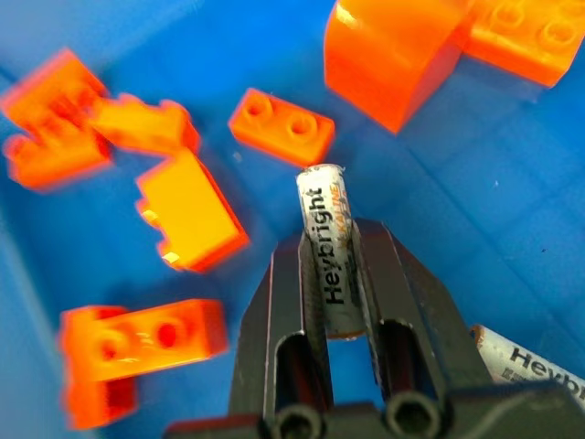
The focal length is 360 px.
nearer of the spot at (x=420, y=304) and the spot at (x=412, y=228) = spot at (x=420, y=304)
the silver-grey battery at (x=327, y=248) camera range (cm) = 9.6
camera range to the spot at (x=184, y=61) (cm) = 14.2
